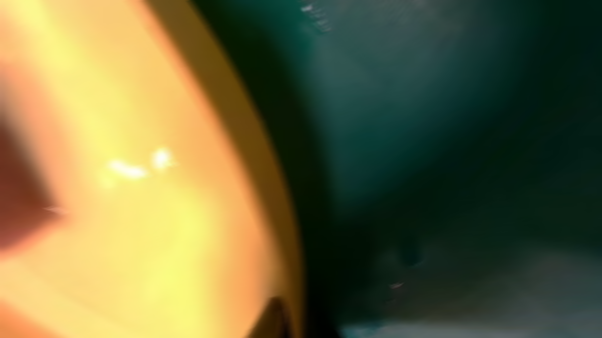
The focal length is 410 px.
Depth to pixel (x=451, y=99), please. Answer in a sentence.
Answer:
I'd estimate 61 mm.
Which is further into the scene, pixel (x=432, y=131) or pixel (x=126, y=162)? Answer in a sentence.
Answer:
Pixel (x=126, y=162) is the farther one.
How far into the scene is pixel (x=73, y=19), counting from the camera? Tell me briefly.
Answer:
About 78 mm from the camera.
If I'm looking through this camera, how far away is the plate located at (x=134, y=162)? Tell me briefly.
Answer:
Approximately 92 mm.
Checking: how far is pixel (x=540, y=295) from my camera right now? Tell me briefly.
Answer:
Looks like 72 mm.
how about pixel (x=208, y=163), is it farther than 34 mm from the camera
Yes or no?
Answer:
yes
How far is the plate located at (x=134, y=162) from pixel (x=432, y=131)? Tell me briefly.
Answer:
Looks like 64 mm.
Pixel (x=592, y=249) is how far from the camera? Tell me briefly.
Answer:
64 mm, roughly.
